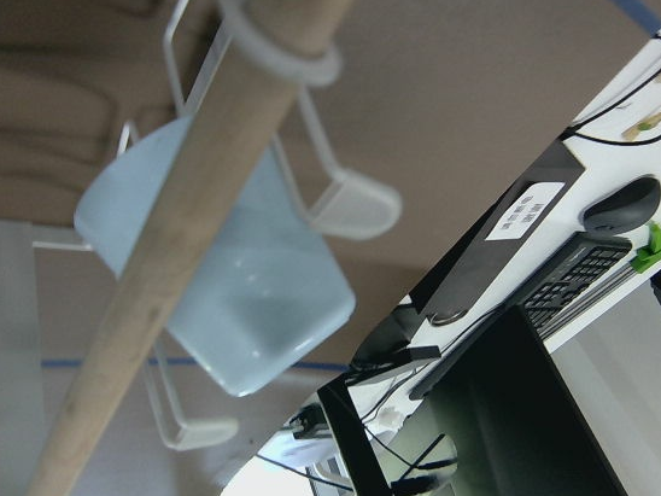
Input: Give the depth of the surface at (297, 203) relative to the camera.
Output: About 6.3in from the camera.
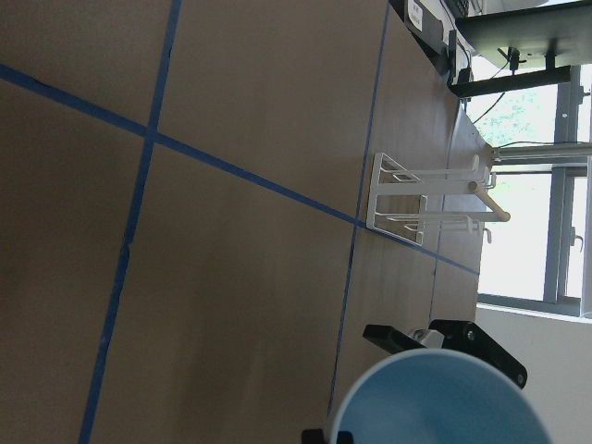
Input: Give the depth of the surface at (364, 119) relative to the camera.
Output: About 27.9in from the camera.
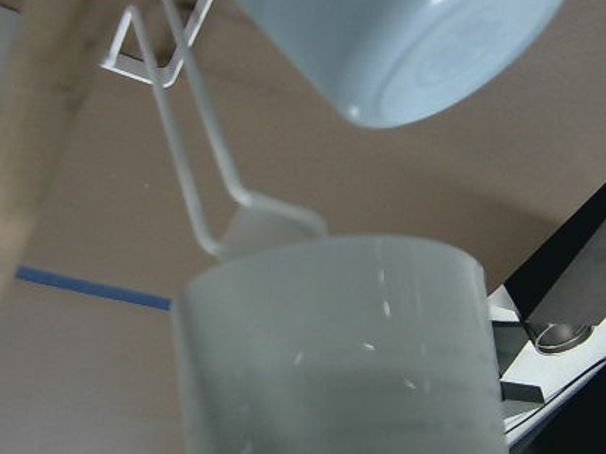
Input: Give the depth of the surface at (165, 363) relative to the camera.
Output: About 17.2in from the camera.
